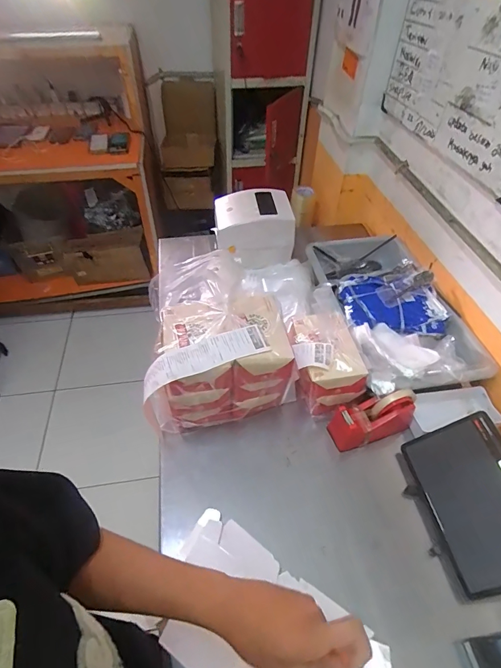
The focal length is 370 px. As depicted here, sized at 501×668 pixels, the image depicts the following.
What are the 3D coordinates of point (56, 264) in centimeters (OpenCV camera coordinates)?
(-102.8, -36.6, 197.9)

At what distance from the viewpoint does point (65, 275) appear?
1.936 metres

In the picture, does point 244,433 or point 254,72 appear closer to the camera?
point 244,433

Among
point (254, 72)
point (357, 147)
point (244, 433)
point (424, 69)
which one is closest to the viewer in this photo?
point (244, 433)

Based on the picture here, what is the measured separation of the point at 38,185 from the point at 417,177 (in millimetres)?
1631

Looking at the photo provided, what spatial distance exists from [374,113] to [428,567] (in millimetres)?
1127

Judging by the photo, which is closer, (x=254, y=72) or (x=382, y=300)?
(x=382, y=300)

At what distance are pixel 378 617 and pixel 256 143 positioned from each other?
72.40 inches

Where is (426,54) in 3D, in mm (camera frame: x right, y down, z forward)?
(394, -628, 840)

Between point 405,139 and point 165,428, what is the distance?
925mm

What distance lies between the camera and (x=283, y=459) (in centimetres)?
76.3

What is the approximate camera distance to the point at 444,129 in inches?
32.26

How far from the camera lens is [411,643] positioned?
567 mm

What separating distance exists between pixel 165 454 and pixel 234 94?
1.470 meters

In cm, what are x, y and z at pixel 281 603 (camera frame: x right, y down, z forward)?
(3.1, 27.2, 37.8)

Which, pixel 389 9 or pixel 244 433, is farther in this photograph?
pixel 389 9

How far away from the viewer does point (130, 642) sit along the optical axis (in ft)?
1.644

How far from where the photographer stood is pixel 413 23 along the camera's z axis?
88.2cm

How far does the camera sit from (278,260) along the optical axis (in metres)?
1.086

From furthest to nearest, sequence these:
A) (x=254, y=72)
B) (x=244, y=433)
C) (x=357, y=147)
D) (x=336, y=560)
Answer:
1. (x=254, y=72)
2. (x=357, y=147)
3. (x=244, y=433)
4. (x=336, y=560)

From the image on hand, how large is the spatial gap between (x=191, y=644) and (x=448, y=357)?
0.661m

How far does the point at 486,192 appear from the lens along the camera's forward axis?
739 mm

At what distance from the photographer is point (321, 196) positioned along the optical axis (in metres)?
1.369
